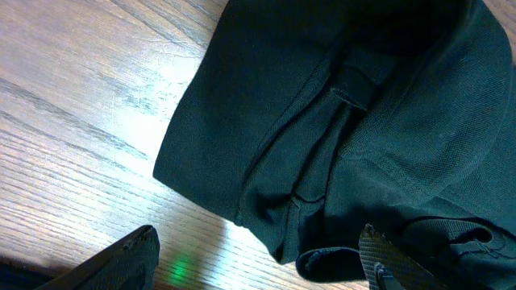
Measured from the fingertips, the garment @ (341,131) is 0.083 m away.
